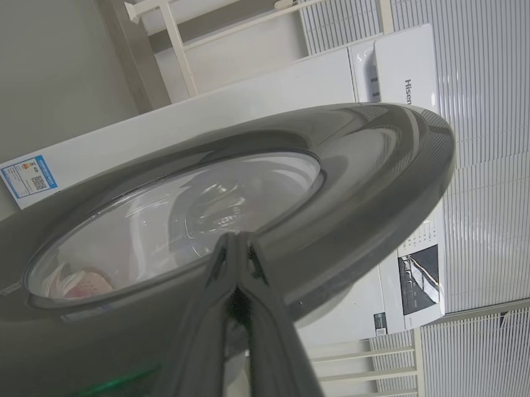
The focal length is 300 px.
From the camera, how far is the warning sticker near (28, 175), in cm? Looks like 57.0 cm.
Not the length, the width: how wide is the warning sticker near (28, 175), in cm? 6.5 cm or so.
